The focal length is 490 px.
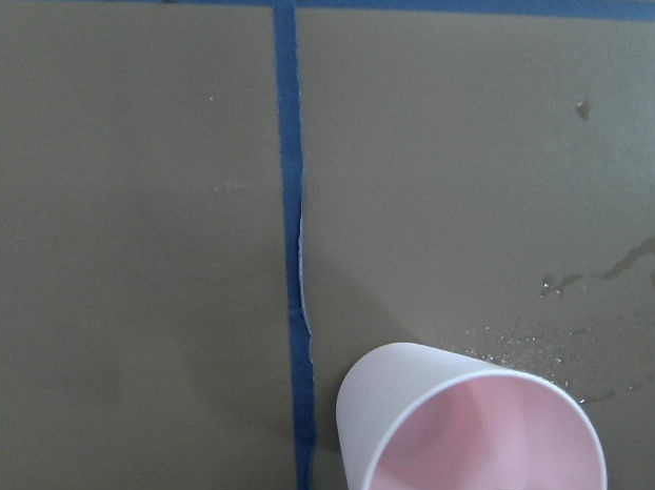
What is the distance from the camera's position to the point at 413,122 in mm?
221

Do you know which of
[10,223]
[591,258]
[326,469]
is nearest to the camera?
[10,223]

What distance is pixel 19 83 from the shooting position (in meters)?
0.193

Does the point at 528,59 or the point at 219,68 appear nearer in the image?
the point at 219,68

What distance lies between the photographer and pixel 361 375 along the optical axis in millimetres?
199

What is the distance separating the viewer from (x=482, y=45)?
0.744 ft

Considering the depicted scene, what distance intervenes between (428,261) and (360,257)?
1.25 inches

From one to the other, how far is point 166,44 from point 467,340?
0.184 meters

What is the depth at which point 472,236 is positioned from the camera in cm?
22.7

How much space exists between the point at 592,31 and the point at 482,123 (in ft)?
0.245

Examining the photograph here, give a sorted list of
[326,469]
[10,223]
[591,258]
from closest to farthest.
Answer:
[10,223], [326,469], [591,258]

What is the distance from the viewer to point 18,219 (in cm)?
19.4

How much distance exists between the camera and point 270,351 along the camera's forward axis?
21.2 cm

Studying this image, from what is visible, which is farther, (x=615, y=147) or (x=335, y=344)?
(x=615, y=147)

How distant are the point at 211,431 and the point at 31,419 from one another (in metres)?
0.071

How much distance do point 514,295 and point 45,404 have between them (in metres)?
0.209

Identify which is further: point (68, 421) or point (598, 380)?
point (598, 380)

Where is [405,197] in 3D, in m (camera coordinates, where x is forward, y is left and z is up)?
(0.221, -0.035, 0.022)

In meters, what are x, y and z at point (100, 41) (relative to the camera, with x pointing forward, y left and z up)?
(0.198, 0.091, 0.082)

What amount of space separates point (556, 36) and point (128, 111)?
19.8cm

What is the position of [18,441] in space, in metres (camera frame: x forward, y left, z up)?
(0.195, 0.124, -0.079)

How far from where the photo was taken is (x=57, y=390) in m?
0.197

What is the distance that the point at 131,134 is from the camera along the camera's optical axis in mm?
200
